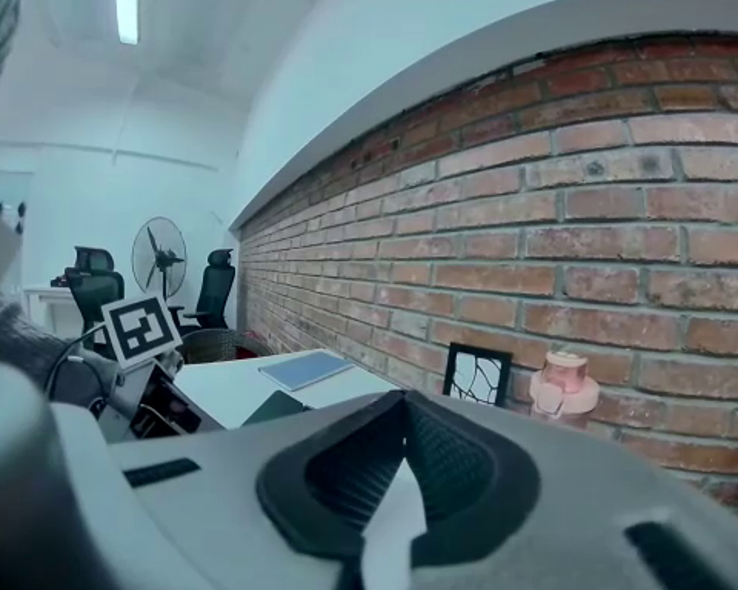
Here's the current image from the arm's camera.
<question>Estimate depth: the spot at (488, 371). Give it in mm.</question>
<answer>349 millimetres</answer>
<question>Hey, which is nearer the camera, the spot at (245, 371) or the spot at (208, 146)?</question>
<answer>the spot at (245, 371)</answer>
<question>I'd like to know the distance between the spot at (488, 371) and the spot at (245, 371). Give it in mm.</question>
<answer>580 millimetres</answer>
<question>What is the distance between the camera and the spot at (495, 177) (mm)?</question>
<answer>344 millimetres</answer>
